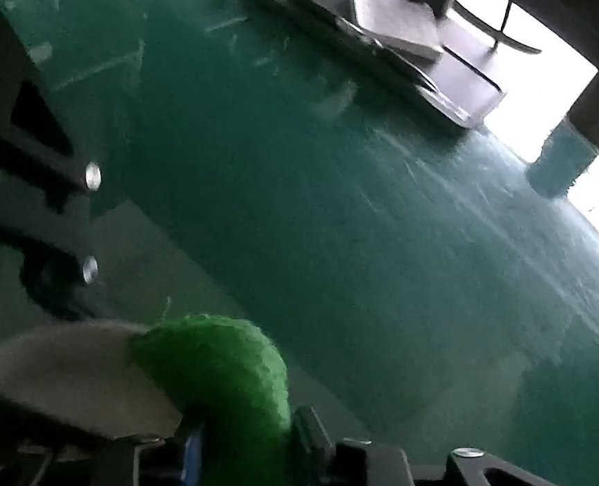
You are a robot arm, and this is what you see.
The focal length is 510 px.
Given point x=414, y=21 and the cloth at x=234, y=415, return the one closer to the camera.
the cloth at x=234, y=415
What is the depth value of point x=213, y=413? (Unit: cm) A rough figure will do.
13 centimetres
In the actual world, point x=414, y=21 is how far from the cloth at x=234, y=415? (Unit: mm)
384 millimetres
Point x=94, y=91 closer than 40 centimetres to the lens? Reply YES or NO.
YES
